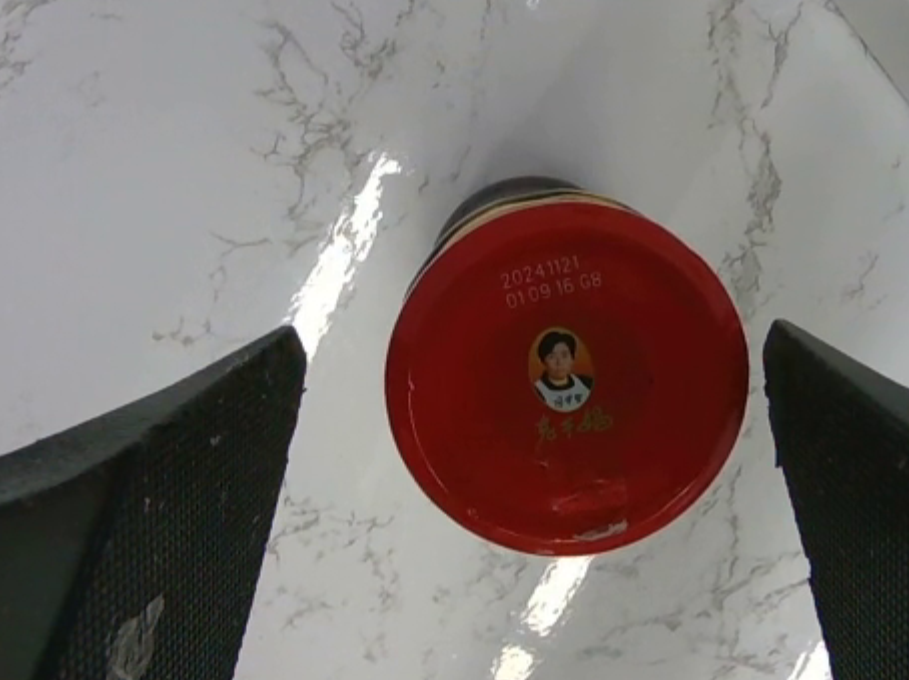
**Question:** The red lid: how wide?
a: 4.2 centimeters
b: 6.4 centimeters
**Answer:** b

